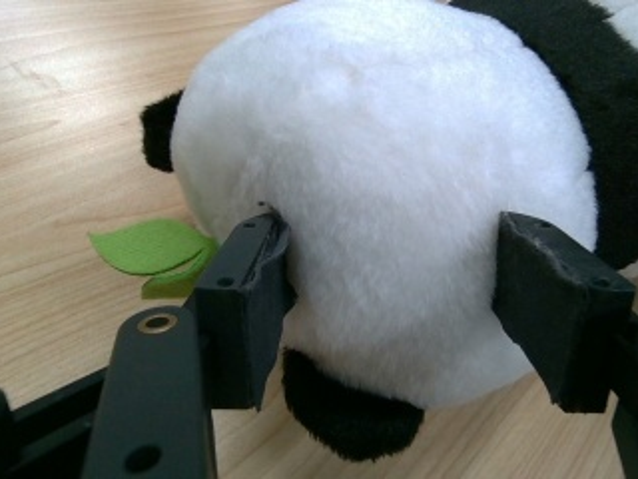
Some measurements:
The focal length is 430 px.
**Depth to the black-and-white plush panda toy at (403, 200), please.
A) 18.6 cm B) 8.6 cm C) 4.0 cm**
B

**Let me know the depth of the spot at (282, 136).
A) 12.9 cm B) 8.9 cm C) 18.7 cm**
B

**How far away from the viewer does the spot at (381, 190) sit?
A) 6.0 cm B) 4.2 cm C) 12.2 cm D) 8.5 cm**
D

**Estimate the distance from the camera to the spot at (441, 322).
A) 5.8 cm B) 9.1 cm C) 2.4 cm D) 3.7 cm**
B

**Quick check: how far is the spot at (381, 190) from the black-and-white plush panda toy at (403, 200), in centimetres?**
0.5 cm

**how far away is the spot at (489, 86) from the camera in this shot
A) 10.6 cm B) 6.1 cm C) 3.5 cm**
A

